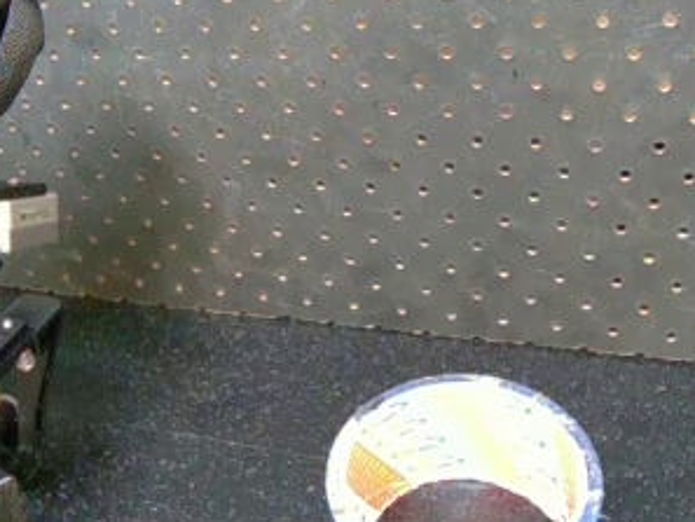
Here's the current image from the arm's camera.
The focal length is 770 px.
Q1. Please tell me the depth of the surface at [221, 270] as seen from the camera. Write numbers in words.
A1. Forty-three centimetres

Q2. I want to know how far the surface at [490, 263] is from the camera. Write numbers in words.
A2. Thirty-seven centimetres

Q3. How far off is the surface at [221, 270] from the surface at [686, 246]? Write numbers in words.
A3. Twenty-four centimetres

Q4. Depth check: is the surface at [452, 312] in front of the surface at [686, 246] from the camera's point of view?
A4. No

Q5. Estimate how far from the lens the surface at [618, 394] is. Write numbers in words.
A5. Thirty-four centimetres

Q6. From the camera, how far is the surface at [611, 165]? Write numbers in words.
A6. Thirty-three centimetres

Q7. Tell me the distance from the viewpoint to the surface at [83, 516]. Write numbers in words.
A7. Thirty-two centimetres

